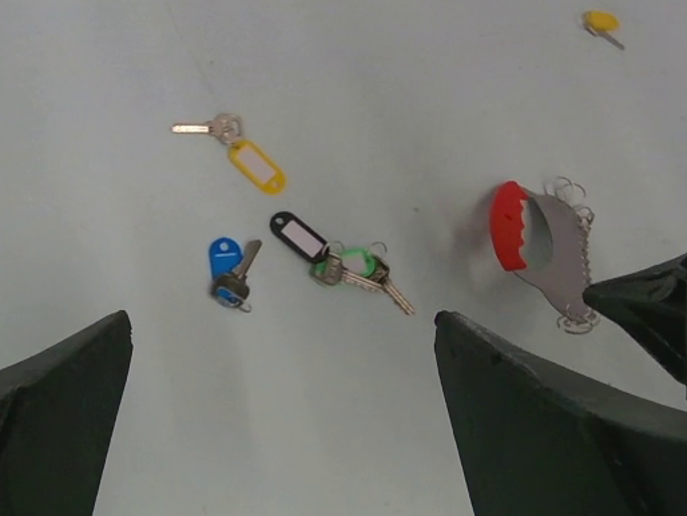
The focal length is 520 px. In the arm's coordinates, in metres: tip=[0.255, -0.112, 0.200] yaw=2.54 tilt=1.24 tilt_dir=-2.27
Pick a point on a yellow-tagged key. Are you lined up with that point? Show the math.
Yellow-tagged key: pixel (247, 158)
Going straight down, the gripper lands at: (198, 392)
Gap right in the image ≈ 0.027 m
Gap up in the image ≈ 0.166 m
Image right, in the arm's axes = (cos(yaw), sin(yaw)) = (cos(2.54), sin(2.54)) = (-0.824, 0.566)
Image up, in the arm's axes = (-sin(yaw), cos(yaw)) = (-0.566, -0.824)
Move = gap right × image right + gap up × image up = 0.027 × (-0.824, 0.566) + 0.166 × (-0.566, -0.824) = (-0.116, -0.122) m
Target = tip + move = (0.255, -0.112) + (-0.116, -0.122) = (0.139, -0.234) m
Distance to move = √((-0.116)² + (-0.122)²) = 0.168 m
Lined up (within 0.02 m)? 0.168 ≥ 0.02, so no
